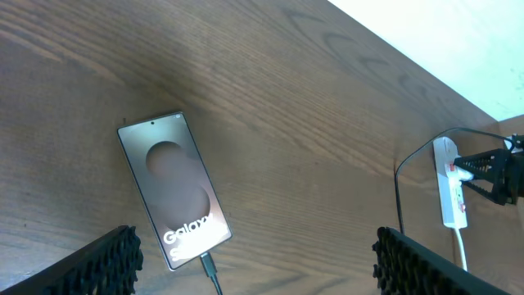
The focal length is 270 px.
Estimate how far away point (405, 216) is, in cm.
51.3
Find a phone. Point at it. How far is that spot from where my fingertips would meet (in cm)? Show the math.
Where the fingertips would meet: at (261, 242), depth ~ 9.5 cm
Phone: at (191, 229), depth ~ 29.6 cm
Ahead = object depth - fingertip depth = 29.6 - 9.5 = 20.1 cm
Right of the fingertips ~ -8.0 cm
Down from the fingertips ~ 5.6 cm
Distance = sqrt(ahead**2 + right**2 + down**2) = sqrt(20.1**2 + (-8.0)**2 + 5.6**2) = 22.3 cm
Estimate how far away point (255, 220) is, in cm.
34.4
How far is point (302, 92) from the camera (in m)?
0.450
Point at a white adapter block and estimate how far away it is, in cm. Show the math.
Position in the image: (450, 173)
Edge pixels: (449, 138), (461, 228)
Size in pixels = sqrt((461 - 449)**2 + (228 - 138)**2) = 91 px
Real size ~ 20.6 cm
Depth = focal length * real size / size in pixels = 270 * 20.6 / 91 = 61.1 cm
